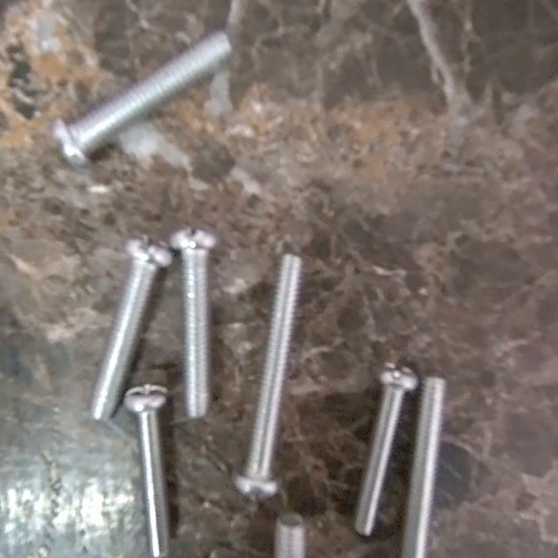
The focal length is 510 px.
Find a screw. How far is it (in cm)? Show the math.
Pixel: (83, 135)
Edges: (61, 149), (229, 54)
Size in the image = sqrt((229 - 61)^2 + (149 - 54)^2) = 193 px
True size ≈ 3.2 cm
Distance = focal length * true size / size in the image = 510 * 3.2 / 193 = 8.5 cm
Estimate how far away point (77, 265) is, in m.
0.096
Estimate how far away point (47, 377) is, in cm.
9.9
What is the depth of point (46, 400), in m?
0.100
